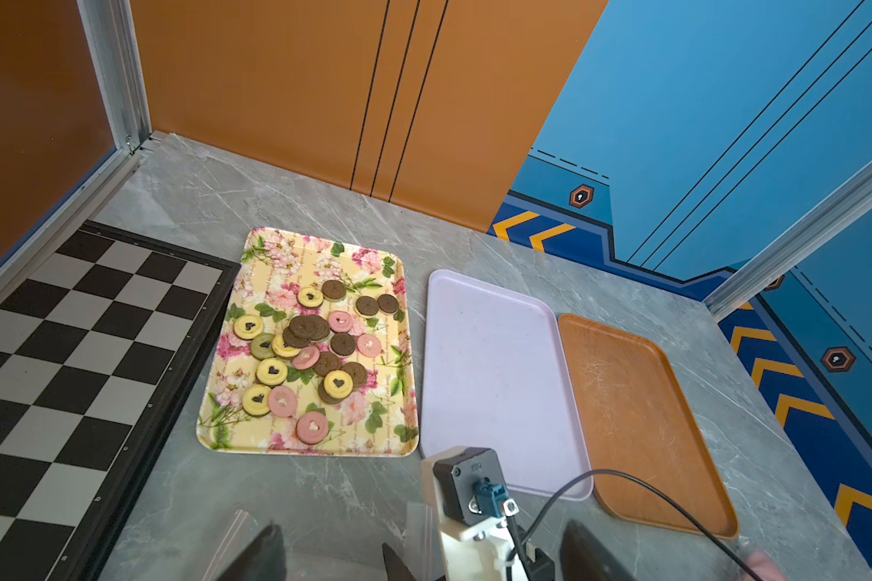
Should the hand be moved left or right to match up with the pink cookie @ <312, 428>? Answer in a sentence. The lateral correction needed for the pink cookie @ <312, 428> is to the left.
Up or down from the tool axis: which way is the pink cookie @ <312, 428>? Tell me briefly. The gripper should go down.
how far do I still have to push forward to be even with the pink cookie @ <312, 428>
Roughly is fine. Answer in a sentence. For the fingertips to be even with the pink cookie @ <312, 428>, the arm must advance 232 mm.
